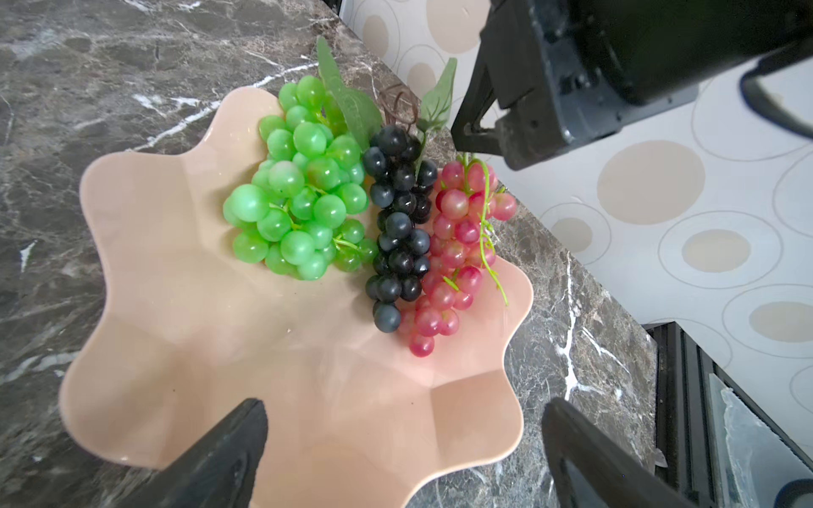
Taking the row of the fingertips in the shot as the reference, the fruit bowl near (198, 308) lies above it.
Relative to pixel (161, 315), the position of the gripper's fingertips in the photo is lower.
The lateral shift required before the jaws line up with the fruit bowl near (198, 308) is 108 millimetres left.
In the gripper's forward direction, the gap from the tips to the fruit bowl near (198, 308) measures 63 millimetres.
